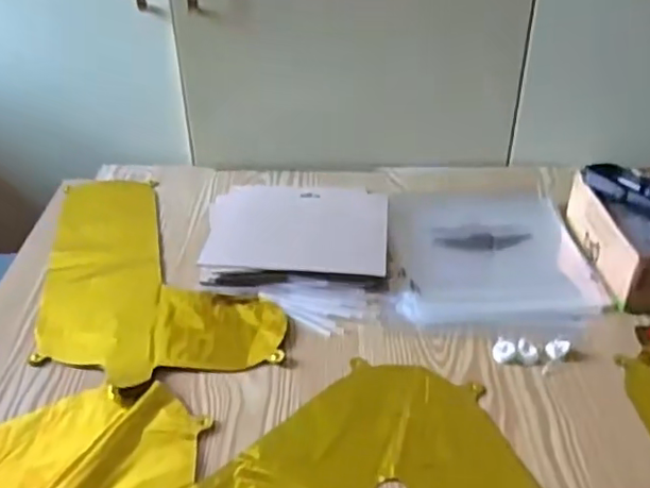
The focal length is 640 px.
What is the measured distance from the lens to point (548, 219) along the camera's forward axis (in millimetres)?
809

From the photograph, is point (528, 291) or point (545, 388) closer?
point (545, 388)

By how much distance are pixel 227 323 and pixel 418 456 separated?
0.236m

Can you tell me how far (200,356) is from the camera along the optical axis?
613 millimetres

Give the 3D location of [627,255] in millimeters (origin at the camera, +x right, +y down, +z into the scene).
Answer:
(300, 12, 652)

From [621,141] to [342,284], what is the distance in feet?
2.238

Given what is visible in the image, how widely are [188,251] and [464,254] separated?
32.7 cm

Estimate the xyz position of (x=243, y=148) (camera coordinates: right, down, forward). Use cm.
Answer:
(-12.3, -14.5, 96.9)

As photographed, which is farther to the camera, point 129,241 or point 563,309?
point 129,241

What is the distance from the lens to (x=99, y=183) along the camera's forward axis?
35.62 inches

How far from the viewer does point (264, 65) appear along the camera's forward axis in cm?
91.3

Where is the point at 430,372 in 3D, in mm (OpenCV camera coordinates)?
(98, 119, 599)

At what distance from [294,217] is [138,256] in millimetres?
193

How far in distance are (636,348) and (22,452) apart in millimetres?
564

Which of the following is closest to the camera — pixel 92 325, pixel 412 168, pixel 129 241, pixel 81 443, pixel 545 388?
pixel 81 443

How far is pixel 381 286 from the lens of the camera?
0.701m

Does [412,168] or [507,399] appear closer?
[507,399]

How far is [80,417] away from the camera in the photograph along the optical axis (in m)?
0.550

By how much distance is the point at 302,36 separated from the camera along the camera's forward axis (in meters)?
0.905

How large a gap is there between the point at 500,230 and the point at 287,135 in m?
0.361

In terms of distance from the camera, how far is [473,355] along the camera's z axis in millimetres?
618

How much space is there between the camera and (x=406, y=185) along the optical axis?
3.045 ft

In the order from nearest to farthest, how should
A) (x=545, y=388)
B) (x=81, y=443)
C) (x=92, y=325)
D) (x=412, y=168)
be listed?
1. (x=81, y=443)
2. (x=545, y=388)
3. (x=92, y=325)
4. (x=412, y=168)
